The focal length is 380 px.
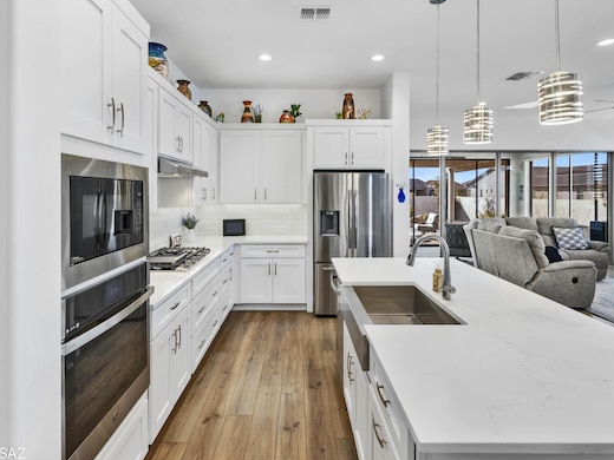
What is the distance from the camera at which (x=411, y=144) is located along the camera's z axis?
7.09 metres

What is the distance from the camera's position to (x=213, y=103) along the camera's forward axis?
5084 mm

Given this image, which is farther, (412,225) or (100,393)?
(412,225)

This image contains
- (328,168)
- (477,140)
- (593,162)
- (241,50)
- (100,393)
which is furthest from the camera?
(593,162)

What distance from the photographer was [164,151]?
2929 millimetres

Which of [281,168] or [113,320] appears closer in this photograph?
[113,320]

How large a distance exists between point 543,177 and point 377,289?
6704 millimetres

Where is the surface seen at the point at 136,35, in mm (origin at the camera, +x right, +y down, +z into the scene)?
(-838, -954, 1824)

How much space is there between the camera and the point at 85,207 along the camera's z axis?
1275 millimetres

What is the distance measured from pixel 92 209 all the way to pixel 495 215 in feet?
24.8

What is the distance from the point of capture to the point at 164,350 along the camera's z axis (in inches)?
84.8

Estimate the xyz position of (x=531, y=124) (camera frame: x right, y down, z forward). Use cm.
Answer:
(424, -200, 718)

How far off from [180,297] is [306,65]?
2996 millimetres

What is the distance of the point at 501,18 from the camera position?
126 inches

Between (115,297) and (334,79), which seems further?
(334,79)

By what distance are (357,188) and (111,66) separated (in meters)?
3.15

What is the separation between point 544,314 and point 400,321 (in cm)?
83

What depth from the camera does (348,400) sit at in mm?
2266

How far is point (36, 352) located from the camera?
92cm

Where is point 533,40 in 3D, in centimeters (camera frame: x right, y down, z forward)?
(219, -184, 367)

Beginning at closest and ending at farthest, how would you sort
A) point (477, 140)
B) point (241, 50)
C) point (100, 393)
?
point (100, 393)
point (477, 140)
point (241, 50)

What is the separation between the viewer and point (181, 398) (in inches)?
104

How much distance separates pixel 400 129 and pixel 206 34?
2404mm
